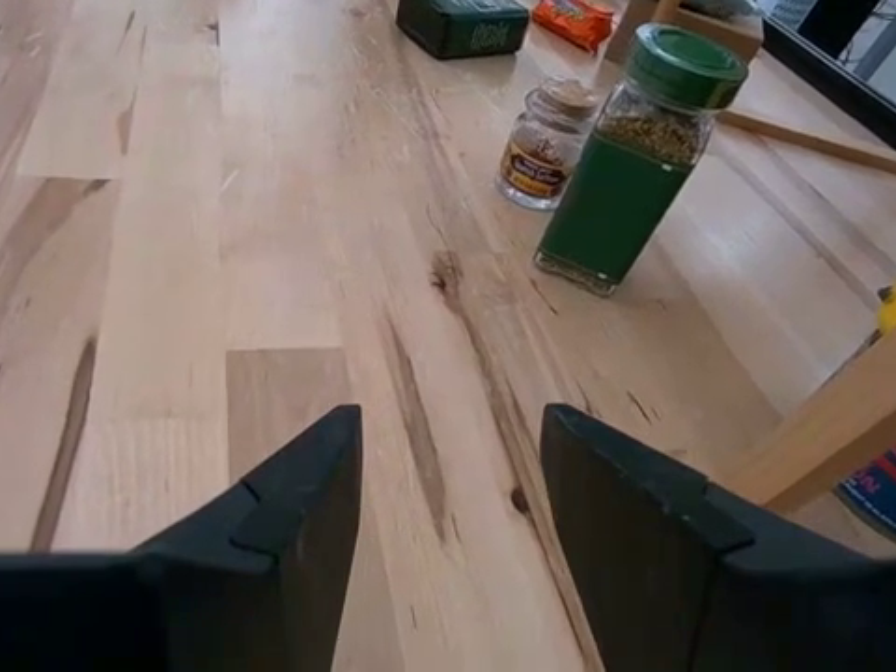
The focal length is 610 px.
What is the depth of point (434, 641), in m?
0.169
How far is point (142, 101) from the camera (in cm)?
32.1
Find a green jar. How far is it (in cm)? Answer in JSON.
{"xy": [678, 84], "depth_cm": 21.8}
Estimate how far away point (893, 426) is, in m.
0.141
